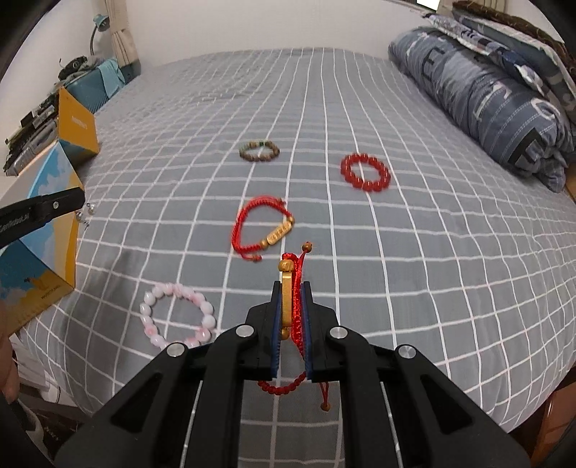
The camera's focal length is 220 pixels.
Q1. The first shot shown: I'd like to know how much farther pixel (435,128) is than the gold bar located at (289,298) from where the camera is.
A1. about 334 mm

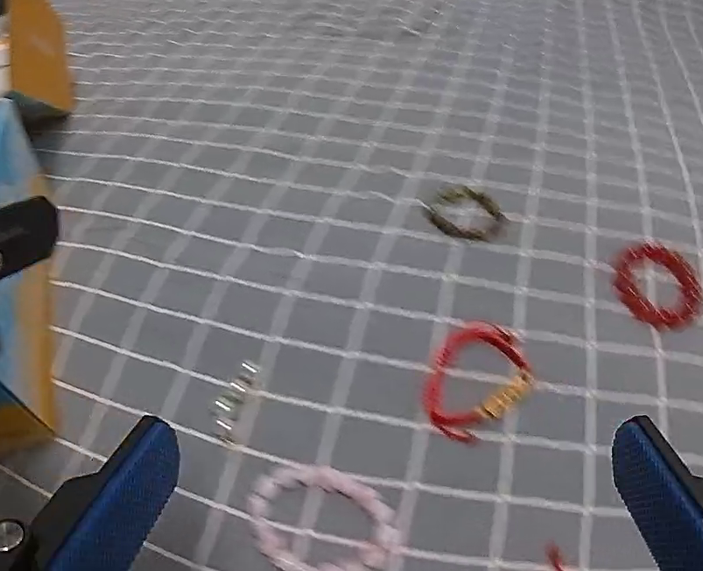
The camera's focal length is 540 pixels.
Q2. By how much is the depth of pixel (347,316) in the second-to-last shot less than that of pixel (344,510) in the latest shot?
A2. 94 mm

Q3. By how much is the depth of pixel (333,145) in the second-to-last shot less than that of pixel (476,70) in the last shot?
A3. 239 mm

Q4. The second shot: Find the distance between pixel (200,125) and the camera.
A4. about 500 mm

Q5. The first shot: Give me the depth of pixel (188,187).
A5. about 262 mm

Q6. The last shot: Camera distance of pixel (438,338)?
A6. about 330 mm

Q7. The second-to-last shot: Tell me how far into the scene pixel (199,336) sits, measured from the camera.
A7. about 151 mm

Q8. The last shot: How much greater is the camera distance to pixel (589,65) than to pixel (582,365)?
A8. about 275 mm

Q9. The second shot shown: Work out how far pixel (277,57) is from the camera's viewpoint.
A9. about 601 mm

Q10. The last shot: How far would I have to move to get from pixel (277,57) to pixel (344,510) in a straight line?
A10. about 520 mm

